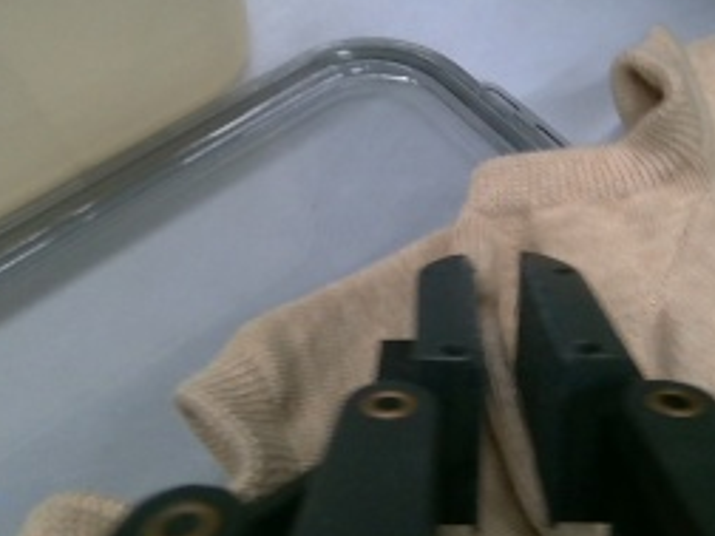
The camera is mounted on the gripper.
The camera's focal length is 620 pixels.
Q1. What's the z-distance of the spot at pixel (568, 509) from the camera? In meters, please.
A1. Estimated at 0.071 meters.

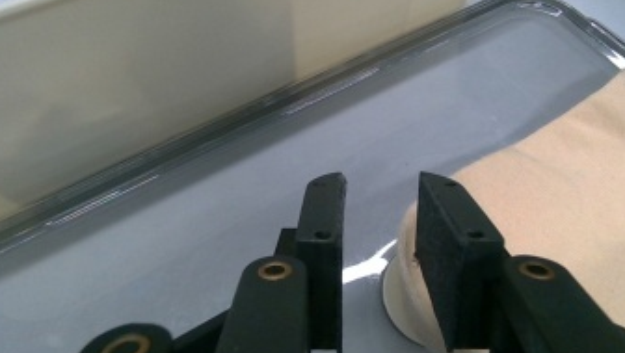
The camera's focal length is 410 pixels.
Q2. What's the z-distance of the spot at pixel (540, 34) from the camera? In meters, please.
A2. Estimated at 0.194 meters.

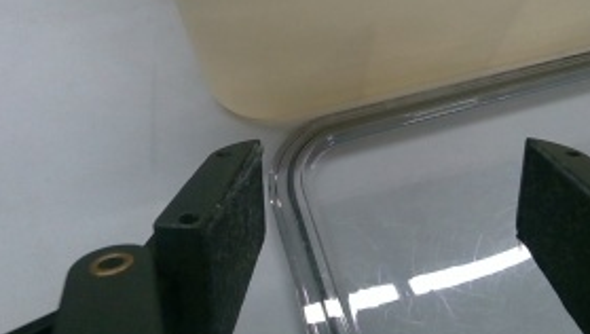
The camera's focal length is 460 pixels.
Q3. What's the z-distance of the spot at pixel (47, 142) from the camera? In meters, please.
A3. Estimated at 0.182 meters.

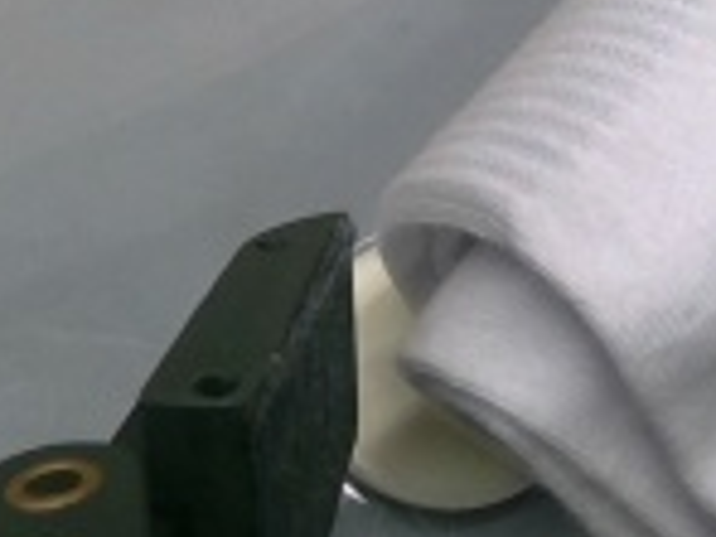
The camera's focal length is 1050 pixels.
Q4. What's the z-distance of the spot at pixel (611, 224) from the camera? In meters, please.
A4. Estimated at 0.091 meters.

